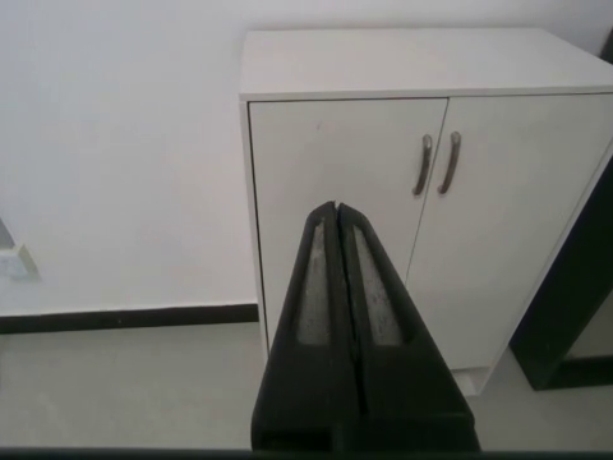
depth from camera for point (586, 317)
0.819m.
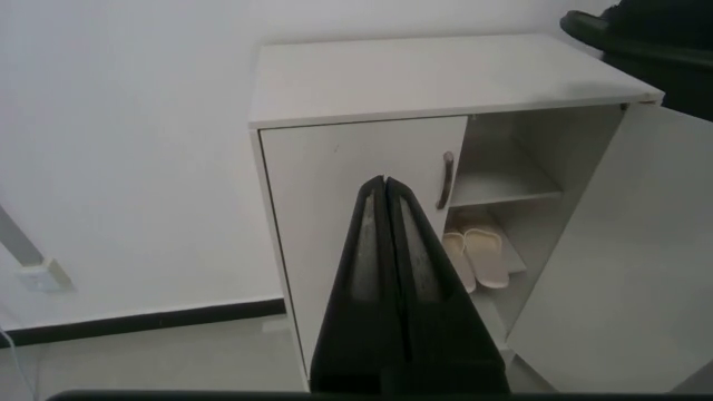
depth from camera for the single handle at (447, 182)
0.473m.
